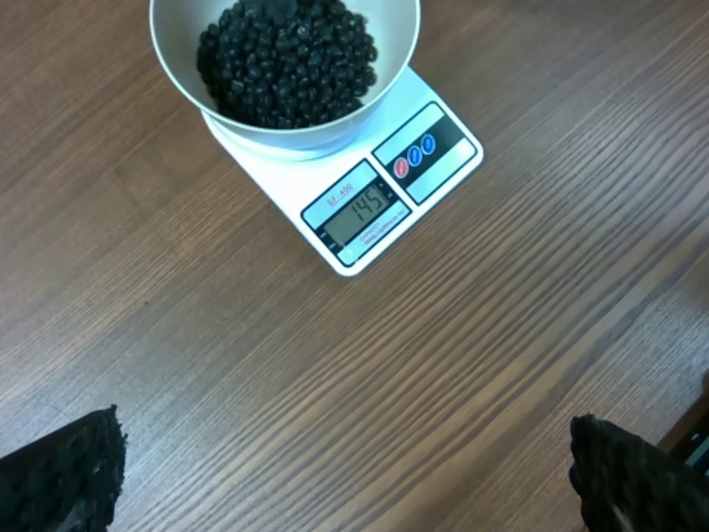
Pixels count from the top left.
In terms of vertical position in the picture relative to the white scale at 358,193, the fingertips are further down.
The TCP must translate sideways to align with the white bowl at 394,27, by 25 mm right.
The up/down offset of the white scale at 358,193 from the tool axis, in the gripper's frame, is 38 mm down.
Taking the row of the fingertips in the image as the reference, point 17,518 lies below it.
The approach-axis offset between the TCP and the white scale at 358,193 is 281 mm.
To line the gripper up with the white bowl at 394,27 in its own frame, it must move 76 mm up.
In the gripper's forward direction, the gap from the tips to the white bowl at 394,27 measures 305 mm.
